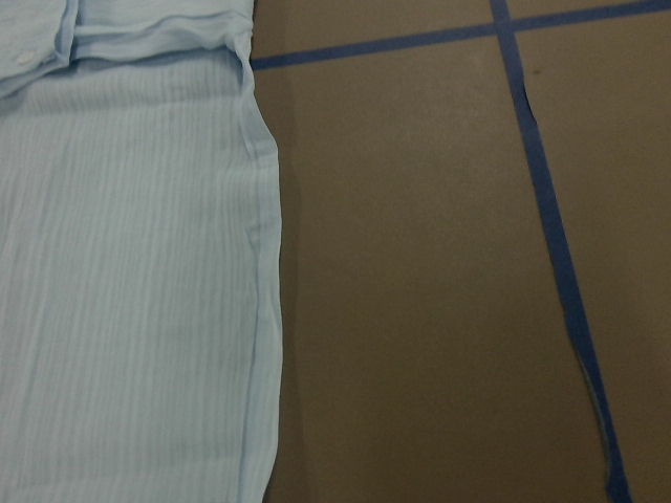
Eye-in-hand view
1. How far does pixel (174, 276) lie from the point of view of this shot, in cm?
Roughly 26.0 cm from the viewpoint.
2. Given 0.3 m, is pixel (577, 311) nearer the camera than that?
yes
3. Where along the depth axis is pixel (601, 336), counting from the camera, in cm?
Around 22.0 cm.
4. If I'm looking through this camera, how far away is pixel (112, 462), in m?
I'd say 0.228 m.
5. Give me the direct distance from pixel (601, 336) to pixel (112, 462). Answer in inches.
They're about 9.2 in apart.
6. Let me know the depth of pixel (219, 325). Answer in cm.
24.7 cm or so.
